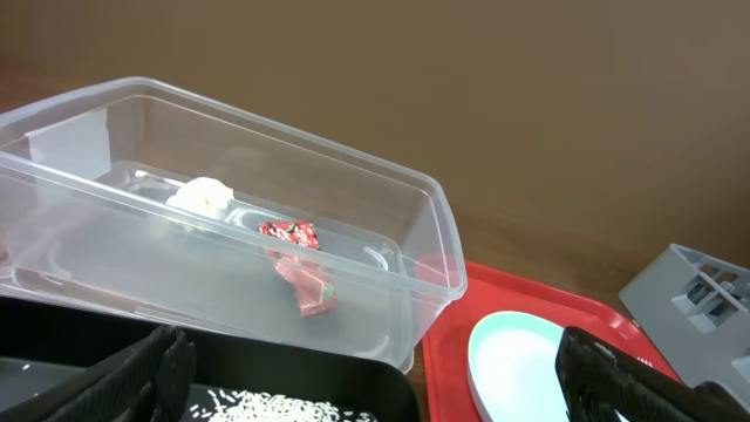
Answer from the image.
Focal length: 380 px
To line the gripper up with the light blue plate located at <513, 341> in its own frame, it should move 137 millimetres right and 209 millimetres down.
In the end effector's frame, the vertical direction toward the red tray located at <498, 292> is down.
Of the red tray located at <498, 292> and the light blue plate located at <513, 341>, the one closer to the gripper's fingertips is the light blue plate.
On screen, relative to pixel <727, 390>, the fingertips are higher.
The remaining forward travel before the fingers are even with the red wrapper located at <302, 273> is 124 millimetres.
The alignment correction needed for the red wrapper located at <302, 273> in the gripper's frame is 45 millimetres left and 66 millimetres down.
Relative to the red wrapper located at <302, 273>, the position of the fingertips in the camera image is lower.
